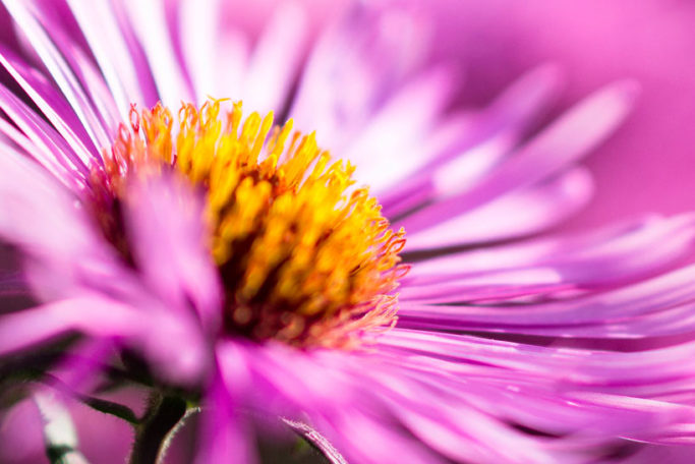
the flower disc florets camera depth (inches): 1.9
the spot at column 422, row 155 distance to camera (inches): 2.5
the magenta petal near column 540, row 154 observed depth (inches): 2.4
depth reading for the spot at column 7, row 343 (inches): 1.3
